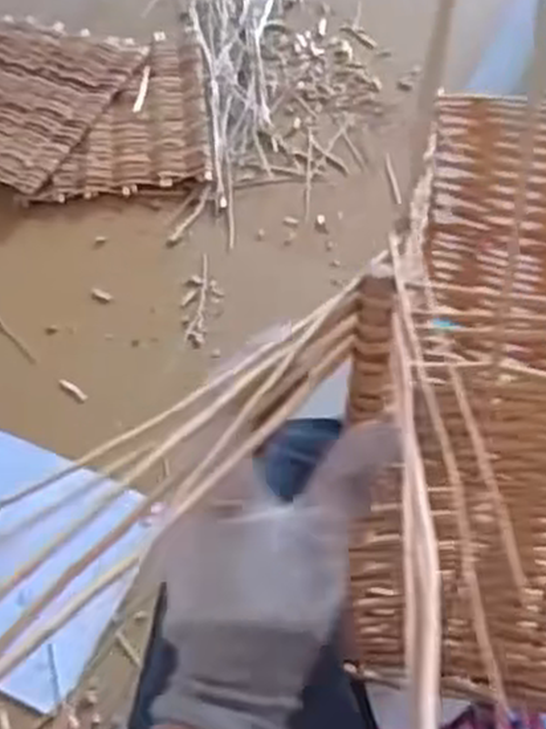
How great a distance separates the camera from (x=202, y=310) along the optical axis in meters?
1.133

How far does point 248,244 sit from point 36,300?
0.855 ft

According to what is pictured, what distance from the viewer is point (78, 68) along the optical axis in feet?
4.306

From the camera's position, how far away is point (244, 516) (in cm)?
39.8

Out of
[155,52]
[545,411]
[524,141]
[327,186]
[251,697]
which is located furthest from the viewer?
[155,52]

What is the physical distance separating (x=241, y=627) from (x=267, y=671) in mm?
22

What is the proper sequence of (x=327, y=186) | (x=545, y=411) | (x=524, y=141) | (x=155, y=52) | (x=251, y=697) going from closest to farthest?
(x=251, y=697), (x=545, y=411), (x=524, y=141), (x=327, y=186), (x=155, y=52)

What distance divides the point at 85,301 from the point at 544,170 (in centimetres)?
64.7

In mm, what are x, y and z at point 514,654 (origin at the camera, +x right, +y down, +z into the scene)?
(134, 160, 545)

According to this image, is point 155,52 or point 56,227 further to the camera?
point 155,52

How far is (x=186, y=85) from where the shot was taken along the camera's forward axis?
1296 mm

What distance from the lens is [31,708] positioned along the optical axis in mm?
910

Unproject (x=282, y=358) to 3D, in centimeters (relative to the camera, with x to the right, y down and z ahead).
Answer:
(0.4, -0.3, 38.1)

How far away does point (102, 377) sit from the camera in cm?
109.2

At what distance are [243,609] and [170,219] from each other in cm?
85.8

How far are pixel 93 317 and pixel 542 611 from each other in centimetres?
72.9

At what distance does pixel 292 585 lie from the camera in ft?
1.304

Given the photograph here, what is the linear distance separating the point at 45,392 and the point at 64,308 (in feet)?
0.366

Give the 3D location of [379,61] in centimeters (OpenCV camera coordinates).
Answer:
(14.8, -42.0, 130.8)

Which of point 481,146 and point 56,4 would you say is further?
point 56,4

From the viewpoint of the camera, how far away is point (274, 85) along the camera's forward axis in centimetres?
129.7

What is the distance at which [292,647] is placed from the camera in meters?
0.404

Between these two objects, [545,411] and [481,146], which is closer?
[545,411]
